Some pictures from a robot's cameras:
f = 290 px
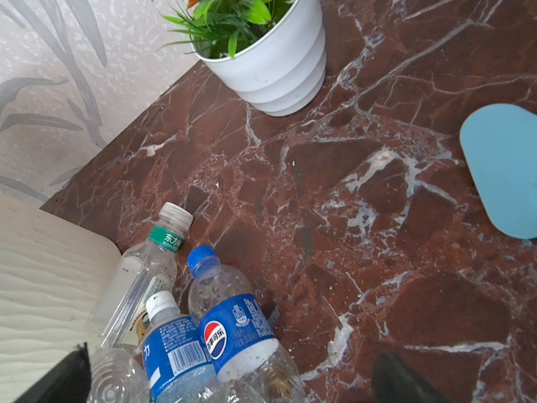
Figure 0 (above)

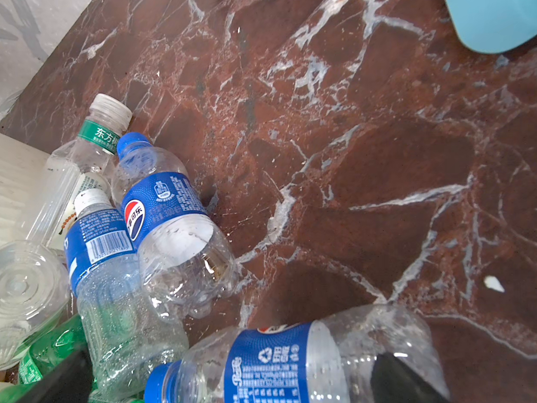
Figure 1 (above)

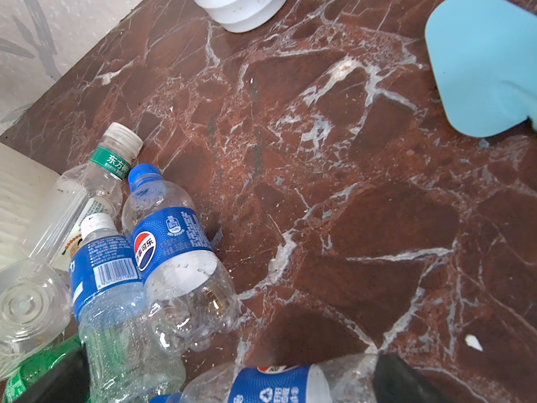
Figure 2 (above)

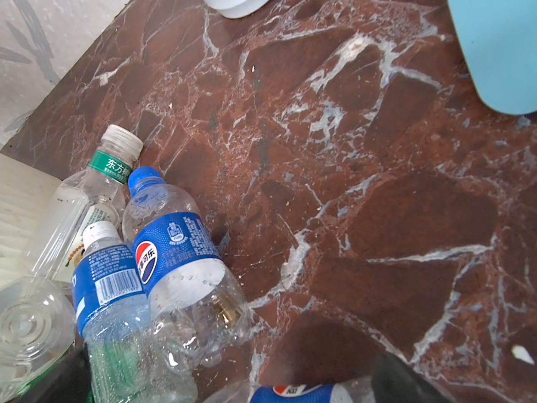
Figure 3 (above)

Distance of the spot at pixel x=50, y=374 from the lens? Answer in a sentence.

Its depth is about 7.2cm.

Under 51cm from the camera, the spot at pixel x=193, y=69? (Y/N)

Y

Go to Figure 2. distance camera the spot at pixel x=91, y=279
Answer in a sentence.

It's 20.3cm away.

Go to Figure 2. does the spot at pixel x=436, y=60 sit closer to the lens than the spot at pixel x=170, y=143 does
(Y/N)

Y

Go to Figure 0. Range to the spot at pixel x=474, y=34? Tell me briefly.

Close to 29.3cm.

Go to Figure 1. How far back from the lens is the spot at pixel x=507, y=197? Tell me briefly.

Somewhere near 16.0cm.

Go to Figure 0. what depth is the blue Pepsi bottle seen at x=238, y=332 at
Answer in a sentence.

That's 22.8cm.

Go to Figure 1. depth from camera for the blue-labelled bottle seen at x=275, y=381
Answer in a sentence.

The camera is 12.6cm from the blue-labelled bottle seen at x=275, y=381.

